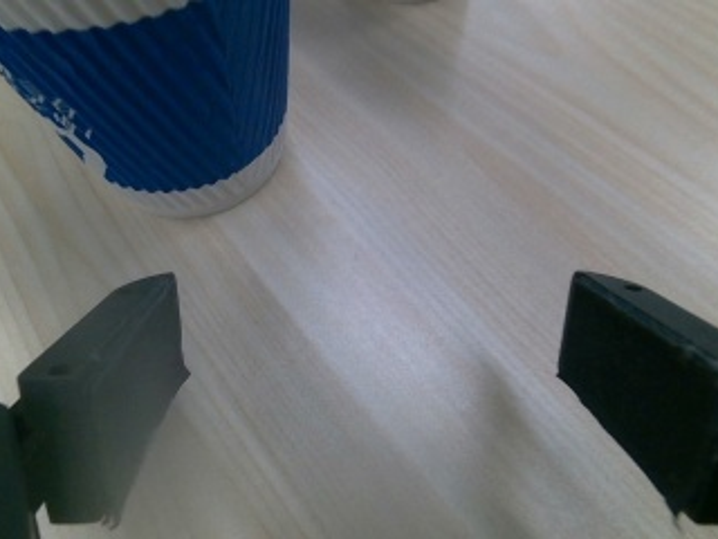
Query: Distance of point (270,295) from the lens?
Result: roughly 13.0 cm
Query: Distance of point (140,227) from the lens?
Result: roughly 13.7 cm
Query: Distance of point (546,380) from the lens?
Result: roughly 12.4 cm
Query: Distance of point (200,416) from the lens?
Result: roughly 11.5 cm
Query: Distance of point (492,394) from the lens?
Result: roughly 12.1 cm
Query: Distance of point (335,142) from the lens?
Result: roughly 15.3 cm
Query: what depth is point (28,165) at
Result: roughly 14.5 cm
